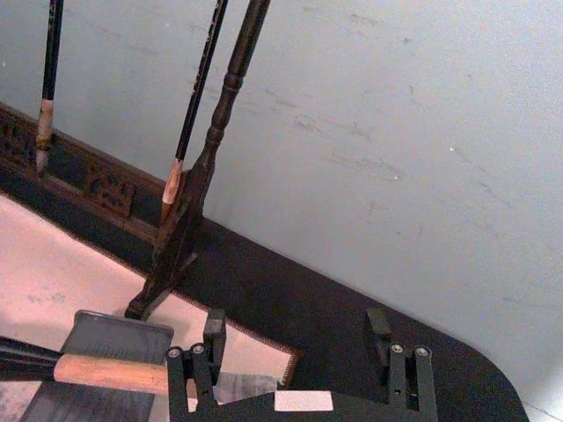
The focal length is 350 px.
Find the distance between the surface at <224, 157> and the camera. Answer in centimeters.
Approx. 43.8cm
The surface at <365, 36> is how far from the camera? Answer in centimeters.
Approx. 35.1cm
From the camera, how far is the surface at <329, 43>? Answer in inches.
Approx. 14.2in
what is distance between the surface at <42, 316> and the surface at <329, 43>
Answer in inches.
Approx. 14.2in
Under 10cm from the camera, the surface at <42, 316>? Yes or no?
No
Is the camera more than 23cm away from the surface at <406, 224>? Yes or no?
Yes
